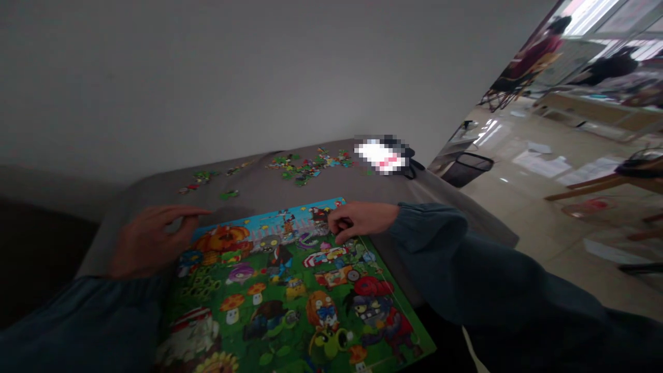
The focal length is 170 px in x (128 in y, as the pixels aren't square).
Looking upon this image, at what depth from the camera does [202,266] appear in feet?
0.840

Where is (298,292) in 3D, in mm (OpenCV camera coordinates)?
(-52, 193, 230)

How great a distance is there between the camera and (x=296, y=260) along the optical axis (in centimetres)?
26.4

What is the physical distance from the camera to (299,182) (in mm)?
398

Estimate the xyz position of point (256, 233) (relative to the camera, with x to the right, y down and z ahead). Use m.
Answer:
(-0.144, 0.111, 0.299)

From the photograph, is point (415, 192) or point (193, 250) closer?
point (193, 250)

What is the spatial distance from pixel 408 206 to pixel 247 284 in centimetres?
27.6

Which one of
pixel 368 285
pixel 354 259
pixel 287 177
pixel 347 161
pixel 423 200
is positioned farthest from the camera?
pixel 347 161

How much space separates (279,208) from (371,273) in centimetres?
22.7

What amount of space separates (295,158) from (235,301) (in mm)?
400

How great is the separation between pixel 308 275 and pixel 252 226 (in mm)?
153

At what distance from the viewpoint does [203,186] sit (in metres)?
0.382

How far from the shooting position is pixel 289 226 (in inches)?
12.21

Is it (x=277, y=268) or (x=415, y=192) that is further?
(x=415, y=192)

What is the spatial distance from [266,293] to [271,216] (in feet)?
0.518

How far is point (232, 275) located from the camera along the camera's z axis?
24.6 centimetres

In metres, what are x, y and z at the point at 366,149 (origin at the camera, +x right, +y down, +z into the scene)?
(0.086, -0.142, 0.470)

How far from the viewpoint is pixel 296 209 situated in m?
0.342

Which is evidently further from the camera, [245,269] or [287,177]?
[287,177]

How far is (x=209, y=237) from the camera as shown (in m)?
0.292

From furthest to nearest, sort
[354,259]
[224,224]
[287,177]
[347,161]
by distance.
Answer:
[347,161] → [287,177] → [224,224] → [354,259]

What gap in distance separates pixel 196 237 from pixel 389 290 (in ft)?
1.088

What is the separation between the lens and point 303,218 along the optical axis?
326 millimetres
